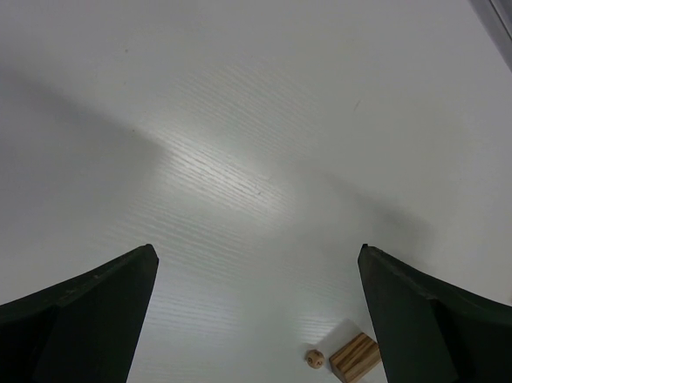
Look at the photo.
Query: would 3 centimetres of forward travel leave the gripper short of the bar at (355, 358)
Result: Yes
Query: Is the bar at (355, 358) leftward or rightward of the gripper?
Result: Right
